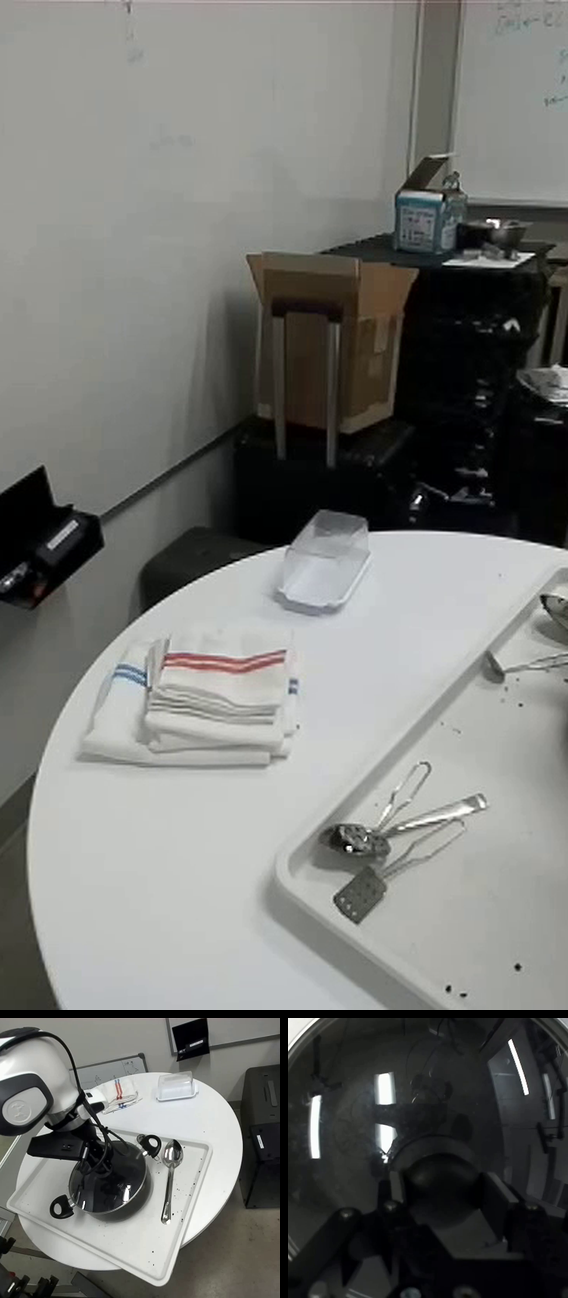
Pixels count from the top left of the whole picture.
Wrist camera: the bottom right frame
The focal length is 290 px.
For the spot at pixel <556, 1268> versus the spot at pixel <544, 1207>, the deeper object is the spot at pixel <544, 1207>.
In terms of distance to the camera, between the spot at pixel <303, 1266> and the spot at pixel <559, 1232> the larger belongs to the spot at pixel <559, 1232>.
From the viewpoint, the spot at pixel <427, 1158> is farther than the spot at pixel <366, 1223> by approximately 4.2 cm.
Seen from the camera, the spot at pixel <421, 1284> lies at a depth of 8.3 cm.
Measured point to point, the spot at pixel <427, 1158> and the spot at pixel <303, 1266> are 8.9 cm apart.
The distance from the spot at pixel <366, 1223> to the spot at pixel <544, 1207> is 19.4 cm.
